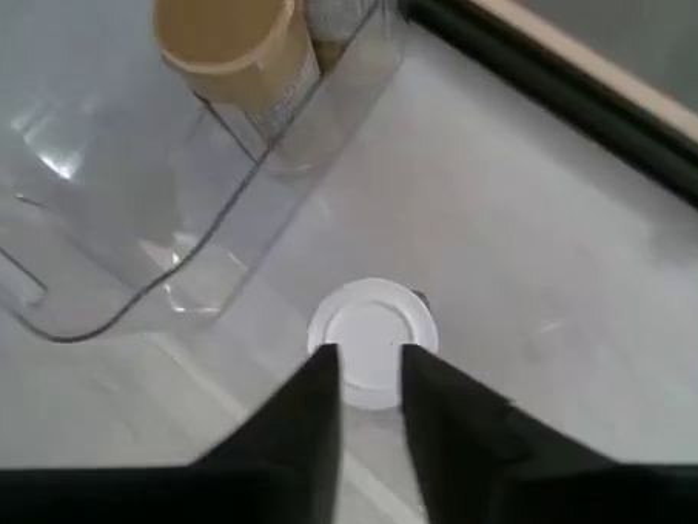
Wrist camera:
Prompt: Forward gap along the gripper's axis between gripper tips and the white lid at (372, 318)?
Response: 6.4 centimeters

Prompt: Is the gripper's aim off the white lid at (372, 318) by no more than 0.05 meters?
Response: yes

